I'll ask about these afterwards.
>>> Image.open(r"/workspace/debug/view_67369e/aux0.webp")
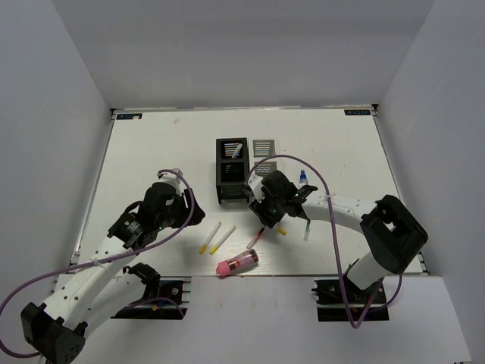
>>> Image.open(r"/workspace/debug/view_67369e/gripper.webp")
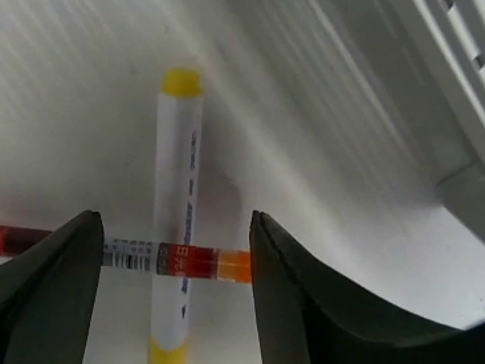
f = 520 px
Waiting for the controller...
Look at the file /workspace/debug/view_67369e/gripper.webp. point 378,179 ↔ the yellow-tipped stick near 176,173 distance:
0.064 metres.
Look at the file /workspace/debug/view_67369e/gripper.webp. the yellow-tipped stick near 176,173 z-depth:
0.160 metres.
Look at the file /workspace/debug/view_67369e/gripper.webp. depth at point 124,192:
0.163 metres.
